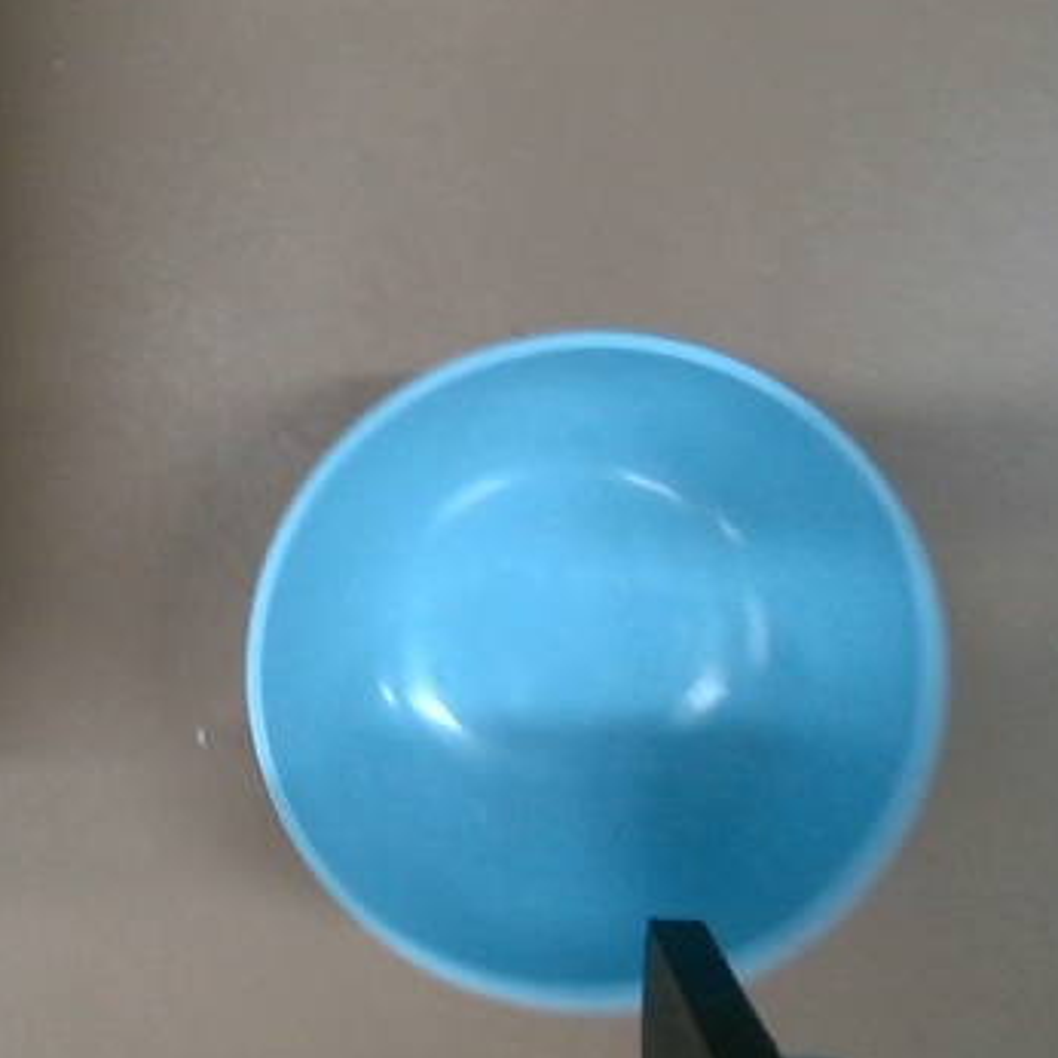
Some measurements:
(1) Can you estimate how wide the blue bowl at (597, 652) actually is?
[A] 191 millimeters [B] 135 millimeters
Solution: [B]
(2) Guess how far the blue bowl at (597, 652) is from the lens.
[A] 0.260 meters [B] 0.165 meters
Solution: [A]
